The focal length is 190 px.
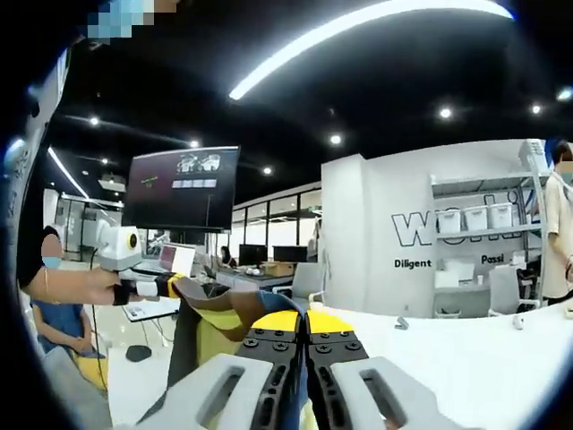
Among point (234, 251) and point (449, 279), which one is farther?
point (234, 251)

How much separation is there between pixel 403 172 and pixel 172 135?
394.0 cm

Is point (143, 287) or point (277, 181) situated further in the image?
point (277, 181)

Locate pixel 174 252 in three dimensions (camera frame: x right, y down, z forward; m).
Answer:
(-0.571, 0.129, 0.742)

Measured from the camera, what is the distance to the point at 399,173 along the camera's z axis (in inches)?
96.72

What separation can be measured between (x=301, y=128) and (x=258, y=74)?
167.5cm

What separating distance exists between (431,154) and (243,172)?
3.751 metres

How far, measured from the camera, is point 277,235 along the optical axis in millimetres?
4517

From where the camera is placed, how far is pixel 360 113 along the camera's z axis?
241.1 cm

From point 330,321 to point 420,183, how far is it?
281.5 cm

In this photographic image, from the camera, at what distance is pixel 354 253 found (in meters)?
2.501

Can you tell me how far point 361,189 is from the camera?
8.466ft

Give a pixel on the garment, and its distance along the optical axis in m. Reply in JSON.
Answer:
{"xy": [233, 305], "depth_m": 0.145}

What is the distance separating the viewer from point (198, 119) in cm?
242.3

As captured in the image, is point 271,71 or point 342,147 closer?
point 271,71

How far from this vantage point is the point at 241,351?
2.46 inches

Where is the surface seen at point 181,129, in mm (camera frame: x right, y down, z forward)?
(-2012, -1648, 2546)

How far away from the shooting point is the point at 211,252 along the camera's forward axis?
19.353 feet
